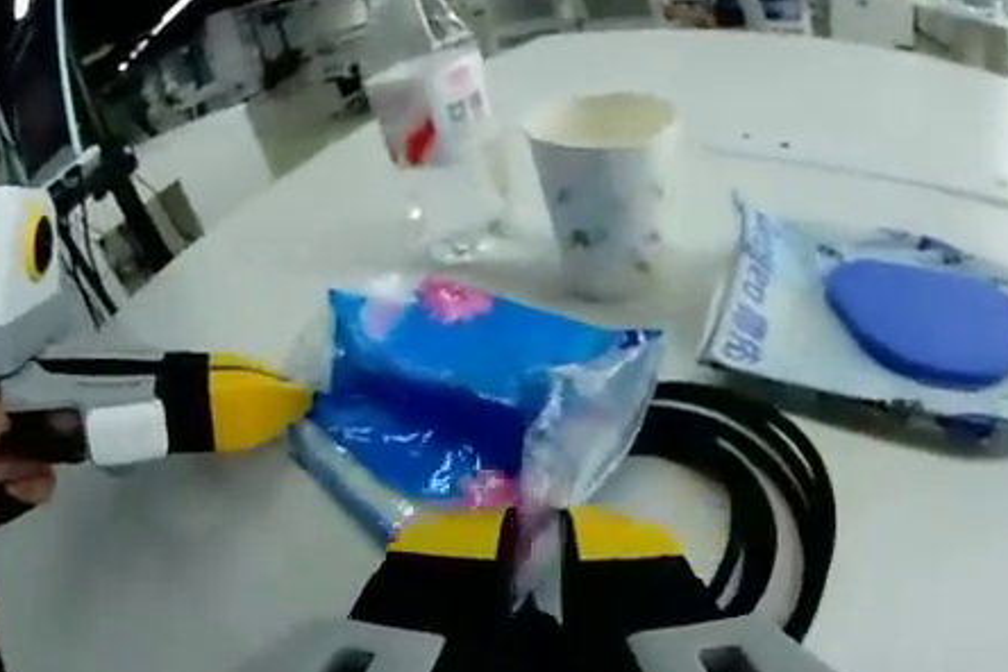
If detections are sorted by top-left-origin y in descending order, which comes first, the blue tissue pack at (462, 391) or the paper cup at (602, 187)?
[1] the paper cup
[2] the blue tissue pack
2
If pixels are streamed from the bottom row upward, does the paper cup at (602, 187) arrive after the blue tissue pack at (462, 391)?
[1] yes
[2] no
1
